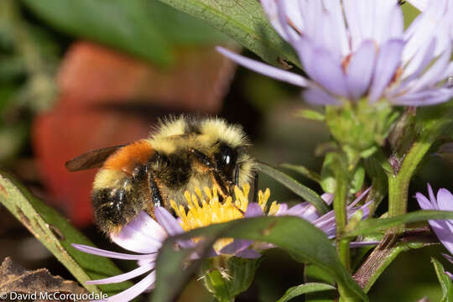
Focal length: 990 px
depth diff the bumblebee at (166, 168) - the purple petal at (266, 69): 0.021 meters.
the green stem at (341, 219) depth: 0.067 meters.
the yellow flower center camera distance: 0.084 meters.
